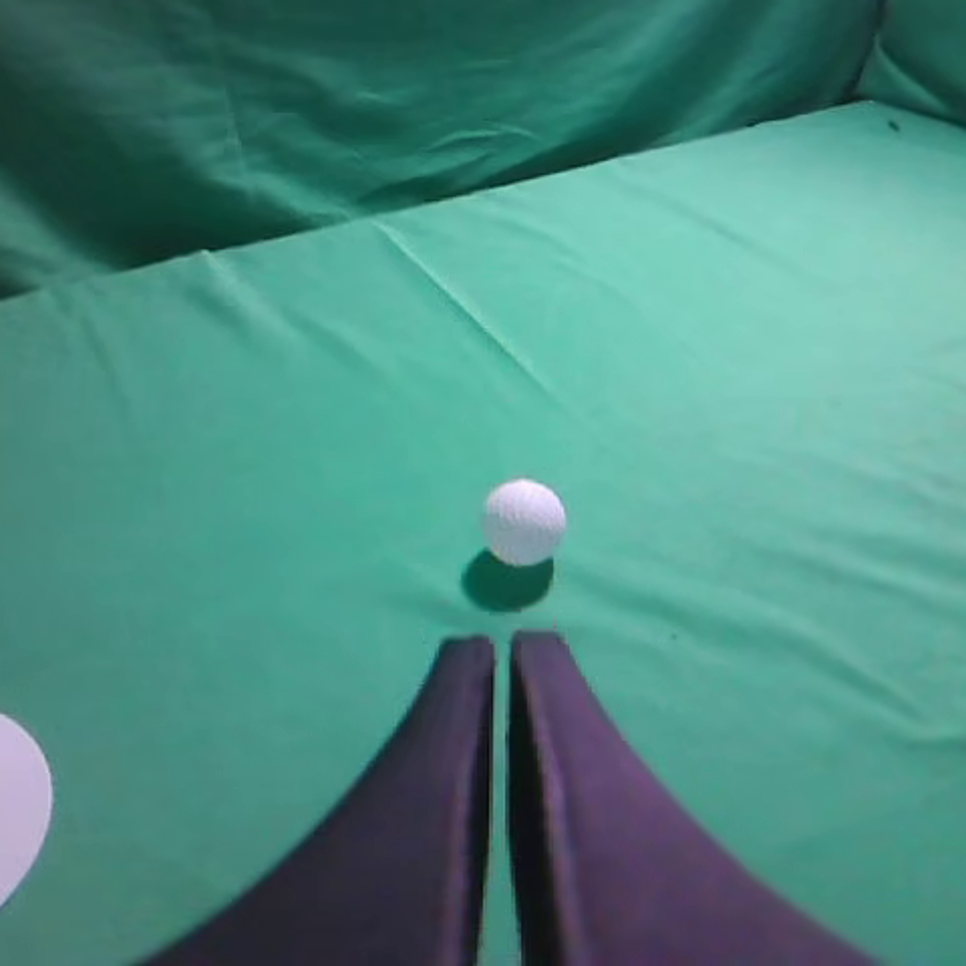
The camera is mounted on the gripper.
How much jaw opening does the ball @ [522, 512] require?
37 millimeters
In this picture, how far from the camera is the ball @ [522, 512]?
448 millimeters
